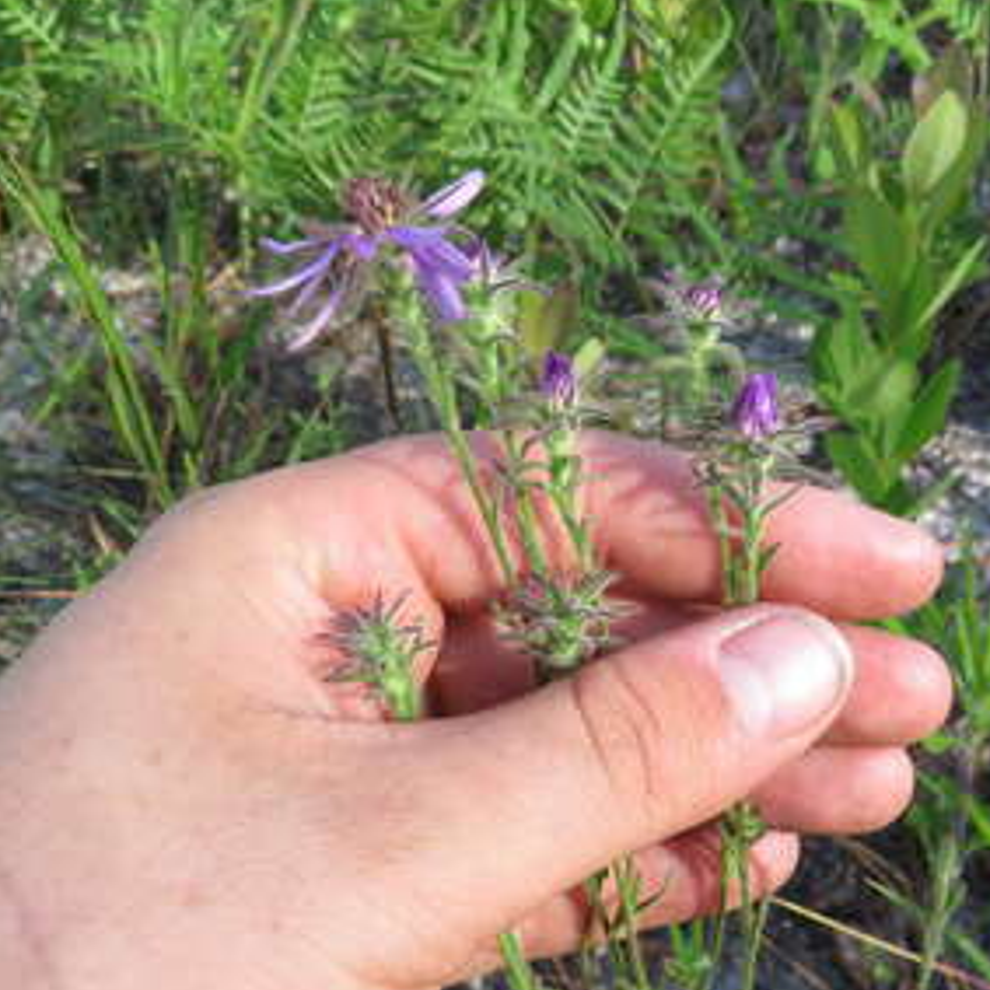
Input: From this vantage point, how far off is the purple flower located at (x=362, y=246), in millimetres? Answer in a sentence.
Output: Seen from the camera, the purple flower located at (x=362, y=246) lies at a depth of 329 mm.
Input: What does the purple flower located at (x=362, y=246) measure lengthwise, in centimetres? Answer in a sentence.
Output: The true length of the purple flower located at (x=362, y=246), not its pixel size, is 3.9 cm.
